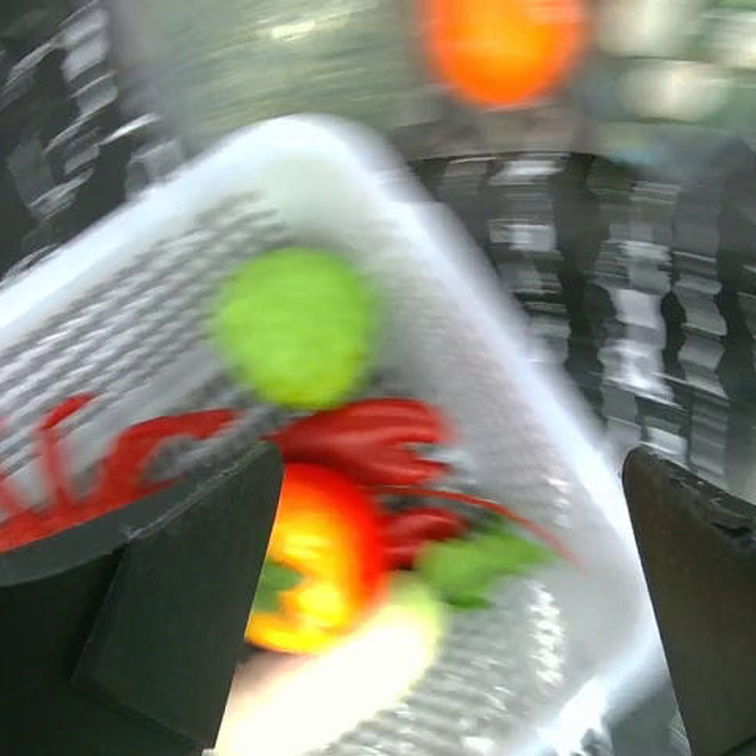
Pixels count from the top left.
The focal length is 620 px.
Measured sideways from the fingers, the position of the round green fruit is 3 inches to the left.
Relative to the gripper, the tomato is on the left.
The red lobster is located 6 inches from the end effector's fingertips.
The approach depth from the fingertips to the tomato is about 1 inch.
